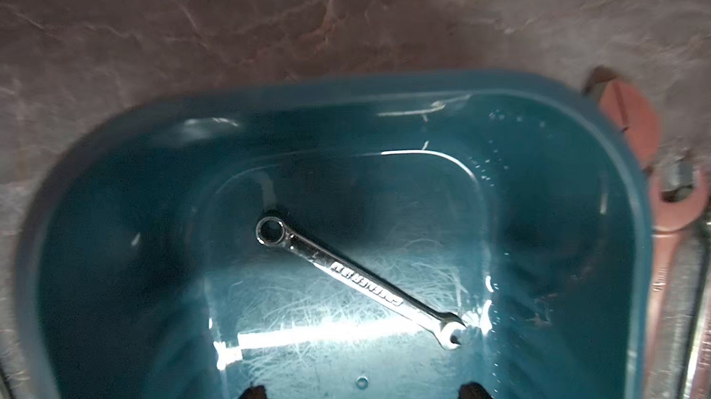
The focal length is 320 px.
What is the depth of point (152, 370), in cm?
11.9
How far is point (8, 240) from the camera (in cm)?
13.3
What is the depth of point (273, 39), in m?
0.131
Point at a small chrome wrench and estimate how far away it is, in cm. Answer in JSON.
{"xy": [275, 235], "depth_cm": 14.3}
